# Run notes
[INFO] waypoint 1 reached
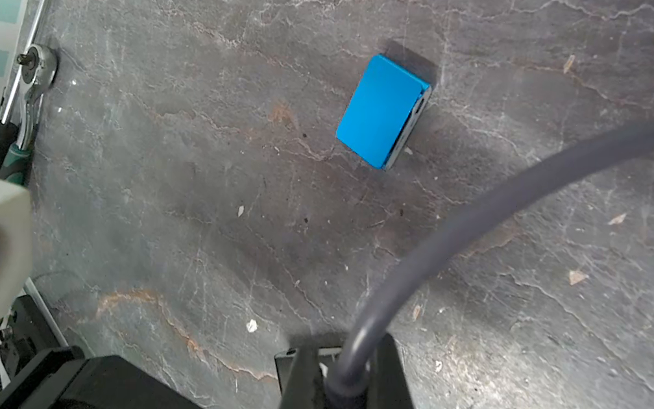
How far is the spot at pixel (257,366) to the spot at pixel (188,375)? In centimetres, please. 6.3
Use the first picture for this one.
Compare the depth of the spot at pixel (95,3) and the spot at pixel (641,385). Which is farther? spot at pixel (95,3)
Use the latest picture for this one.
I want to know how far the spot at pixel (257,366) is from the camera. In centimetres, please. 26.0
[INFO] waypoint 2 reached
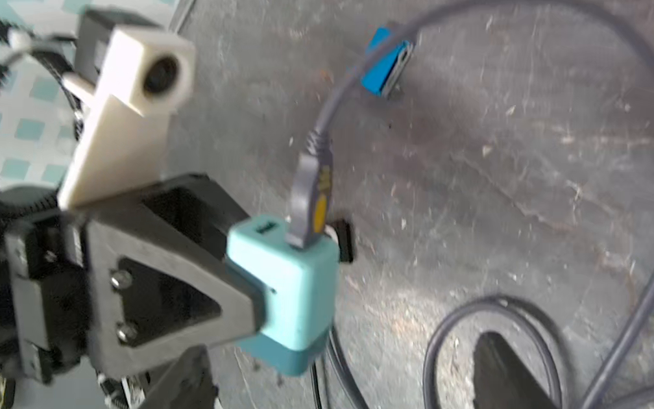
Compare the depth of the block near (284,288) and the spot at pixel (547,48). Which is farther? spot at pixel (547,48)
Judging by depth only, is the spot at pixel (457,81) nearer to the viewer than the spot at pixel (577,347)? Nope
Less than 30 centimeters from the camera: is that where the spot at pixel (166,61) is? Yep
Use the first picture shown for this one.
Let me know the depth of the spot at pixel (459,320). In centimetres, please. 19.3
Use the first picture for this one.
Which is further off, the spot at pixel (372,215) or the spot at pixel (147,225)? spot at pixel (147,225)
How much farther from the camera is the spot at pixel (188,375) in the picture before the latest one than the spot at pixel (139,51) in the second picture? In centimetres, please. 12.0
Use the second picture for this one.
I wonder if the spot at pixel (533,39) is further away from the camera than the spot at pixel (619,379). Yep
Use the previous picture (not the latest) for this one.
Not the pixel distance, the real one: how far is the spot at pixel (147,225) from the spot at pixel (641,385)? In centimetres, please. 27.7
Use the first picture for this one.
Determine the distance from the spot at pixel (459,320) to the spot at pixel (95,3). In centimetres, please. 32.4
